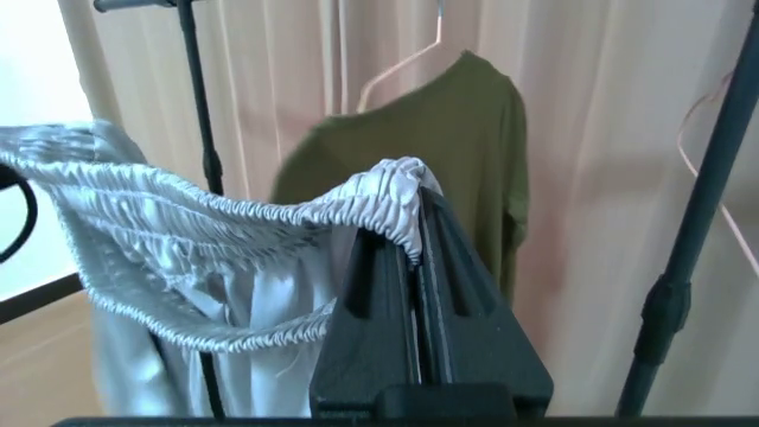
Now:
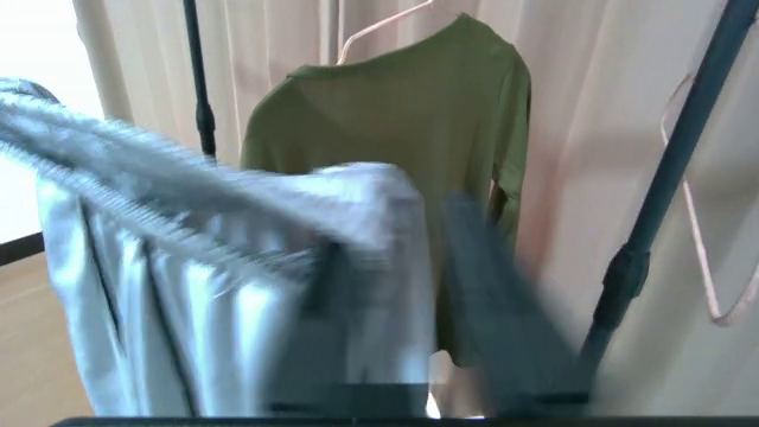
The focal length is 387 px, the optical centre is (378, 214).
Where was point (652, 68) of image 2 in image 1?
[661, 92]
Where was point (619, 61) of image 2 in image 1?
[627, 86]
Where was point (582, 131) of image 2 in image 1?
[594, 156]
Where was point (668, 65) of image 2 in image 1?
[677, 89]
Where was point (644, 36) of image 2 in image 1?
[650, 61]
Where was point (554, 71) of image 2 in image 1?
[561, 99]
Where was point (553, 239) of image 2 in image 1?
[571, 265]
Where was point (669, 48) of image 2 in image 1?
[677, 72]
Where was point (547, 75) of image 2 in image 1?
[554, 103]
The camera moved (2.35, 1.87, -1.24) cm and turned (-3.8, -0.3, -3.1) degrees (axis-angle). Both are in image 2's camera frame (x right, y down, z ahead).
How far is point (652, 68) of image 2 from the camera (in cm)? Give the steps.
In image 1: (661, 92)
Lens distortion: small
Corrected for the turn = (661, 92) rotated by (3.8, 0.3, 3.1) degrees = (678, 79)
Parallax in x = 678 - 652 = 26 px
Pixels from centre = 678 - 378 = 300 px
Depth = (focal length * move right - pixels from centre * move ahead) / parallax = (387 * 2.35 - 300 * (-1.24)) / 26 = (909.45 - (-372)) / 26 = 1281.45 / 26 = 49.3 cm
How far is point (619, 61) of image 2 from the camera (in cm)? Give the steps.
In image 1: (627, 86)
Lens distortion: small
Corrected for the turn = (627, 86) rotated by (3.8, 0.3, 3.1) degrees = (643, 71)
Parallax in x = 643 - 619 = 24 px
Pixels from centre = 643 - 378 = 265 px
Depth = (focal length * move right - pixels from centre * move ahead) / parallax = (387 * 2.35 - 265 * (-1.24)) / 24 = (909.45 - (-328.6)) / 24 = 1238.05 / 24 = 51.6 cm
